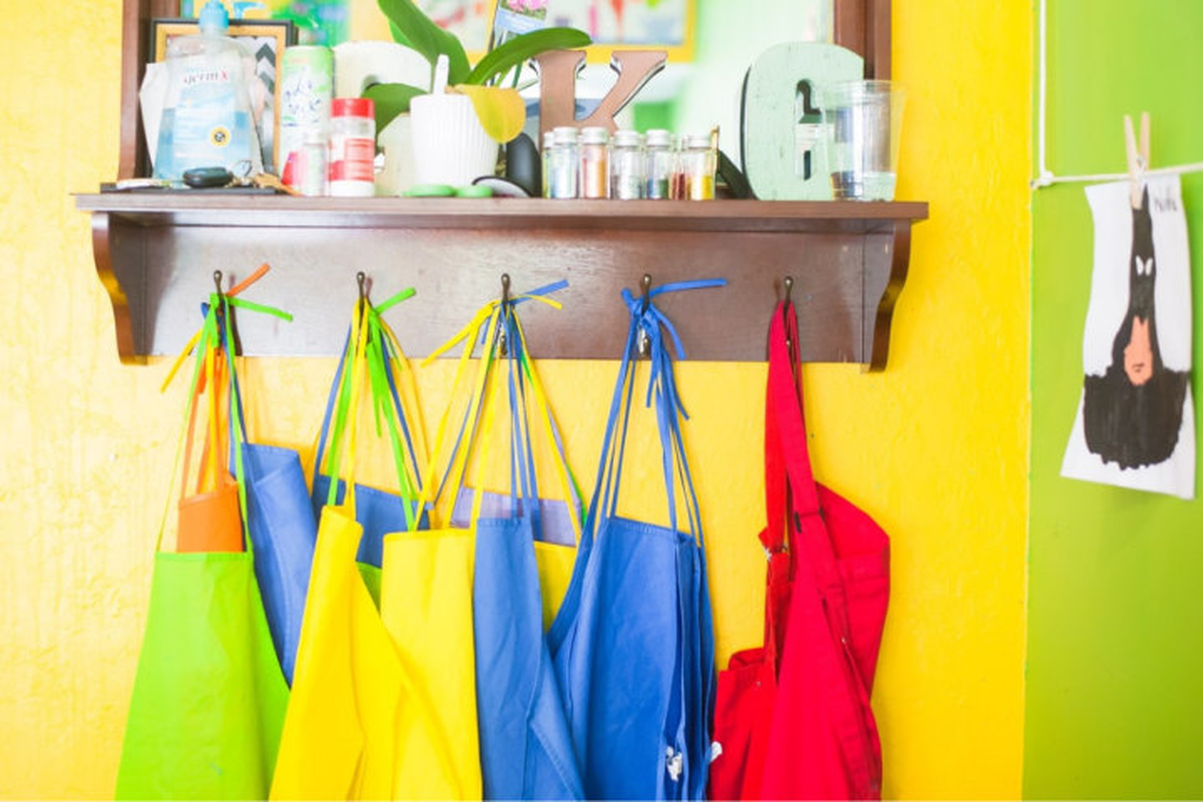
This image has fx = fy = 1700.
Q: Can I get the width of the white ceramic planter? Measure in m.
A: Around 0.08 m.
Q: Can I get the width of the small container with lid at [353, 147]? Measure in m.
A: Around 0.04 m.
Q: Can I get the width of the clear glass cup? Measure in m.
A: Around 0.06 m.
